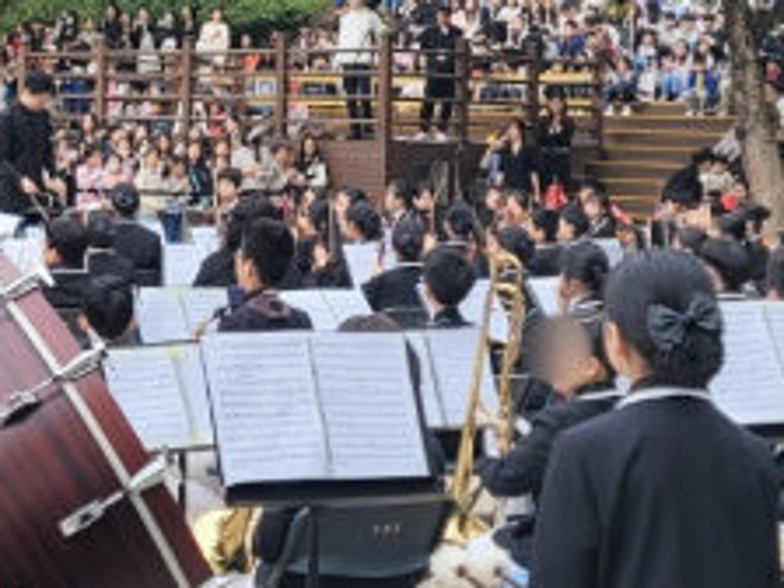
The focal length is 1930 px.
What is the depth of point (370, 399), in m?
4.801
